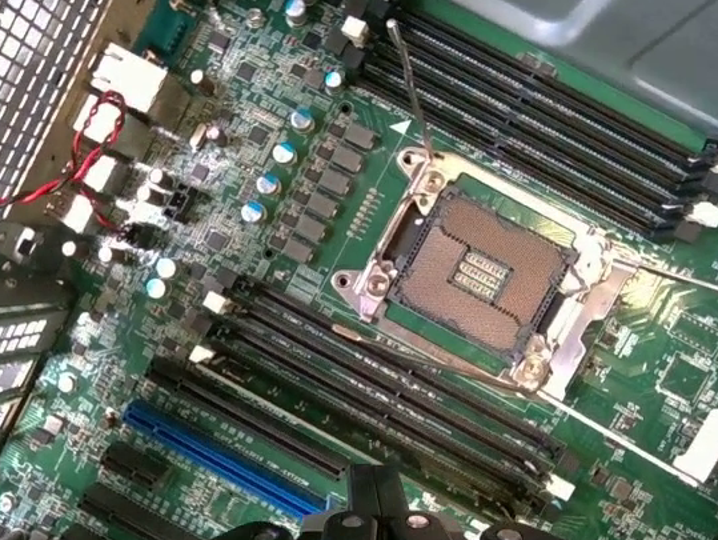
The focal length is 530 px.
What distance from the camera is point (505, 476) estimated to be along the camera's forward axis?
20.8cm

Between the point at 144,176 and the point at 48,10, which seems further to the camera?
the point at 144,176

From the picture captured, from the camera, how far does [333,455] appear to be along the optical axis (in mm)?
211

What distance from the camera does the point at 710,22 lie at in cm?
16.4

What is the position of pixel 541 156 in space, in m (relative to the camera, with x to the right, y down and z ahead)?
(0.073, -0.045, 0.215)

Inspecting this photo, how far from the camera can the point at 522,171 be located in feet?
0.70

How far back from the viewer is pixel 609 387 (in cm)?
21.5

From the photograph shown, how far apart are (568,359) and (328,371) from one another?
0.09 m

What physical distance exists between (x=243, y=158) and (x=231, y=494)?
0.461 ft

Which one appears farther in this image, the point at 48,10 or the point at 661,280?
the point at 661,280

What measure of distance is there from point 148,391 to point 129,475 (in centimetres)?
3.4

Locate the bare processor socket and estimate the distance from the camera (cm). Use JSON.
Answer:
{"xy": [482, 272], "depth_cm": 21.5}

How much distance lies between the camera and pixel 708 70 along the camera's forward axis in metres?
0.18

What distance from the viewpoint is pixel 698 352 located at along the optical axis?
0.705ft

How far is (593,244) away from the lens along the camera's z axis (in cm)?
21.5

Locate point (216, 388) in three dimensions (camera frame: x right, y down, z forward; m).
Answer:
(-0.059, 0.049, 0.212)

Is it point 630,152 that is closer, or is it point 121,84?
point 121,84

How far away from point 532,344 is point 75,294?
190 millimetres
